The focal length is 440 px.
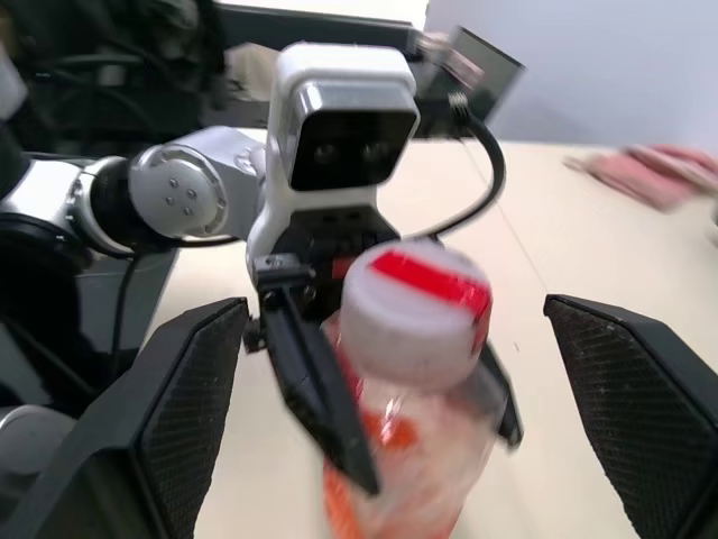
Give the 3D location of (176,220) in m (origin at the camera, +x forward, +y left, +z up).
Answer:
(0.268, 0.108, 0.030)

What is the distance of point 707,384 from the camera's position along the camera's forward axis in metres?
0.064

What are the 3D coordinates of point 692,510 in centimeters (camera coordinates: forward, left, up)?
(6.3, -4.9, -3.5)

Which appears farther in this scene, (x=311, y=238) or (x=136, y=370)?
(x=311, y=238)

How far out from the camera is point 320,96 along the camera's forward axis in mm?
137

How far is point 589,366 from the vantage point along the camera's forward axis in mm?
85

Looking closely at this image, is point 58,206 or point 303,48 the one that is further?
point 58,206

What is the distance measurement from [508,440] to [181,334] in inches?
4.93

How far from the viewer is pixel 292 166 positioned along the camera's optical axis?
0.157 metres

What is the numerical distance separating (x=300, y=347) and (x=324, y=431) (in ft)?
0.085

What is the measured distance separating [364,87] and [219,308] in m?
0.091

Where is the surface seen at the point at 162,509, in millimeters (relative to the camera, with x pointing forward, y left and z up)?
(61, 27, -34)

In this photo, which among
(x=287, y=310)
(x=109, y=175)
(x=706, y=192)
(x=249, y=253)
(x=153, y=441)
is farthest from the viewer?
(x=706, y=192)

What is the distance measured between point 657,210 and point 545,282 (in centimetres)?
30.7

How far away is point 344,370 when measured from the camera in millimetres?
125

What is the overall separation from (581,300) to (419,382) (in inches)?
1.79

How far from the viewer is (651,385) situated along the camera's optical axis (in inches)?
2.71

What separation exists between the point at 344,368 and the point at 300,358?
0.014 meters

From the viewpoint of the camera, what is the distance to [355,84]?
0.469ft

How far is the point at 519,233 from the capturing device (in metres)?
0.538

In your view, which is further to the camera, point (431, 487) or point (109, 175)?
point (109, 175)

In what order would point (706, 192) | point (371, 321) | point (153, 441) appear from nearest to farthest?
point (153, 441) → point (371, 321) → point (706, 192)

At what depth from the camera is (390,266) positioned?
0.123 meters
